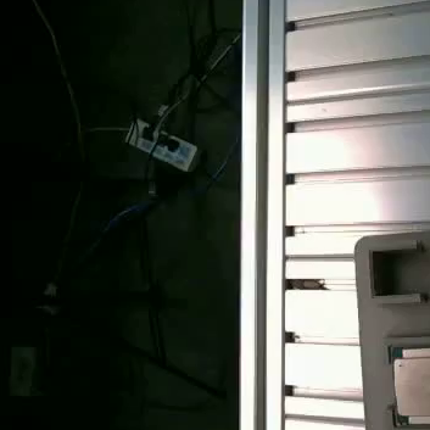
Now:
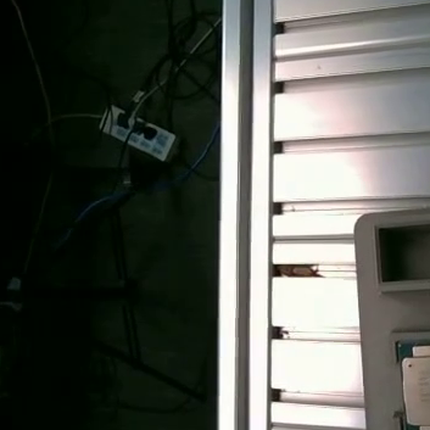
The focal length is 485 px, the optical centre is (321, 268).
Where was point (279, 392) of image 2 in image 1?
[292, 388]
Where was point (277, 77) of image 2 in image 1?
[288, 118]
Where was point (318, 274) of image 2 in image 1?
[325, 287]
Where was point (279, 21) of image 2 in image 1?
[290, 70]
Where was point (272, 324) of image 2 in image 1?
[285, 330]
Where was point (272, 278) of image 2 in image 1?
[285, 291]
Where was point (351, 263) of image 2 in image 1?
[352, 278]
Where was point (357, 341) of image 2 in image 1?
[357, 345]
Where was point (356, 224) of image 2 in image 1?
[355, 246]
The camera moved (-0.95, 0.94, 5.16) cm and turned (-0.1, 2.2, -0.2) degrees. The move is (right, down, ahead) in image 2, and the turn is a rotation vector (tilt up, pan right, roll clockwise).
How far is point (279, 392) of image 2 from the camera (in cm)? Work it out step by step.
Match in image 1: (292, 388)
Lens distortion: small
Corrected for the turn = (292, 388) rotated by (0.1, -2.2, 0.2) degrees = (273, 387)
Disparity in x = 273 - 279 = -6 px, too small to triangulate
Estimated depth: about 31.0 cm
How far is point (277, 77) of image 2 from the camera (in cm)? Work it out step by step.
Match in image 1: (288, 118)
Lens distortion: small
Corrected for the turn = (288, 118) rotated by (0.1, -2.2, 0.2) degrees = (270, 116)
Disparity in y = 116 - 77 = 39 px
Pixels from centre = 116 - 268 = -152 px
Depth = (focal length * move down - pixels from centre * move ahead) / disparity = (485 * 0.94 - (-152) * 5.16) / 39 = (455.9 - (-784.32)) / 39 = 1240.22 / 39 = 31.8 cm
